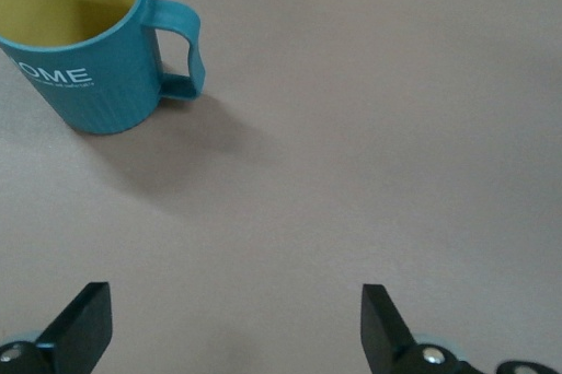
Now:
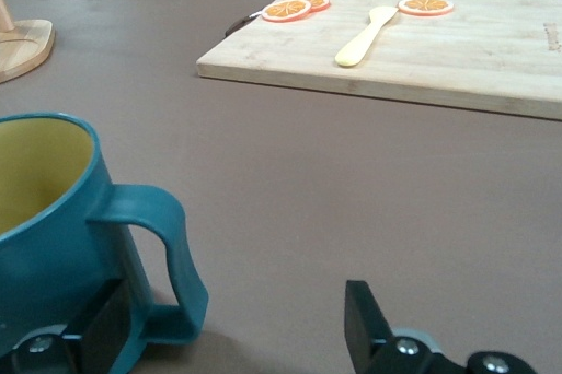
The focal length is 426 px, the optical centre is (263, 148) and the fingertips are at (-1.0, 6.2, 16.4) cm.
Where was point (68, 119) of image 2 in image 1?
out of view
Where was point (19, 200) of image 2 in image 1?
out of view
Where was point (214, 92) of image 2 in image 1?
out of view
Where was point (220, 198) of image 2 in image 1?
out of view
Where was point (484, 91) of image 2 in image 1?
out of view
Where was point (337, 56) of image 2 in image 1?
out of view
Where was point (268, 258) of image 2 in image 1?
[245, 48]
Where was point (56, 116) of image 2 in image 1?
out of view
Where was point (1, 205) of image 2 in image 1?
out of view
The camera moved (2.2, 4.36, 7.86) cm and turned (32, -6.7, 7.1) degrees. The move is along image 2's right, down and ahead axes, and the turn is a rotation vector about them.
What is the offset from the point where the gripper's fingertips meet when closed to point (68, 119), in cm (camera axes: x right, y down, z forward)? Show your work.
Match in image 1: out of view, so can't triangulate
Depth by eye ≈ 16.9 cm
Right of the camera = (x − centre x) × depth / focal length = (68 − 263) × 16.9 / 426 = -7.7 cm
Down from the camera = (y − centre y) × depth / focal length = (119 − 148) × 16.9 / 426 = -1.2 cm
Offset = (right, down, depth) − fingertips = (-7.7, -1.2, 16.9) − (-1.0, 6.2, 16.4) = (-6.7, -7.4, 0.5) cm
Would closing now pinch that exact spot? no
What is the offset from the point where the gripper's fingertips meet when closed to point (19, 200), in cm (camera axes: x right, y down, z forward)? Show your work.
Match in image 1: out of view, so can't triangulate
Depth by eye ≈ 19.2 cm
Right of the camera = (x − centre x) × depth / focal length = (19 − 263) × 19.2 / 426 = -11.0 cm
Down from the camera = (y − centre y) × depth / focal length = (200 − 148) × 19.2 / 426 = 2.3 cm
Offset = (right, down, depth) − fingertips = (-11.0, 2.3, 19.2) − (-1.0, 6.2, 16.4) = (-10.0, -3.9, 2.8) cm
Would closing now pinch that exact spot? no
